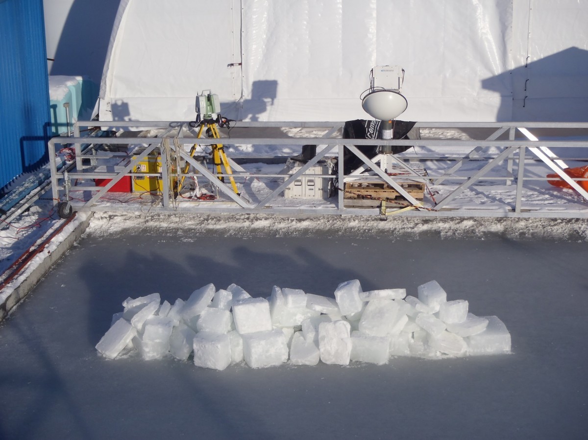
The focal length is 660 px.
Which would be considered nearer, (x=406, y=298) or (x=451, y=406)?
(x=451, y=406)

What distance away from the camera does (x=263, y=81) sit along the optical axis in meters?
12.5

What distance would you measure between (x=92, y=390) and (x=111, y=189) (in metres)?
4.94

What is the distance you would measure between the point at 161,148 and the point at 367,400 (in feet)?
14.8

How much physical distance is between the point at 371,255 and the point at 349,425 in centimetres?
305

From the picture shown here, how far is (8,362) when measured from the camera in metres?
5.21

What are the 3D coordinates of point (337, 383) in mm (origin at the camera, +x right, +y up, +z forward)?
(322, -1201, 4871)

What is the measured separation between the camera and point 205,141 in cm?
806

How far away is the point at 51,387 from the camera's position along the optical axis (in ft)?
16.0

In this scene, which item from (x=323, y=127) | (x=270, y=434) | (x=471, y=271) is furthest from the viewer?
(x=323, y=127)

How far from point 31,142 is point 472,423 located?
792 cm

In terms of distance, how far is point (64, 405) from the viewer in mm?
4652

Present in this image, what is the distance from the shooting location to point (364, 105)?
7875 mm

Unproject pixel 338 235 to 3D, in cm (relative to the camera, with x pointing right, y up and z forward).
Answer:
(53, -18, 790)

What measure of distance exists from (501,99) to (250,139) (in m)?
6.30

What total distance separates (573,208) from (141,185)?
5634mm

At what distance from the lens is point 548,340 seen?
17.7 ft

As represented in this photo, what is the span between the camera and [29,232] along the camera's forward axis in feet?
26.2

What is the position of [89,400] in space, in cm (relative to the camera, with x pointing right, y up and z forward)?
(-145, -128, 470)

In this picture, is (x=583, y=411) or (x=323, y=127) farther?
(x=323, y=127)

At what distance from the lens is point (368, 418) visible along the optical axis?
446cm

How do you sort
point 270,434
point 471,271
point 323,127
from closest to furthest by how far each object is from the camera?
point 270,434 < point 471,271 < point 323,127

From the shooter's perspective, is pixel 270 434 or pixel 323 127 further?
pixel 323 127
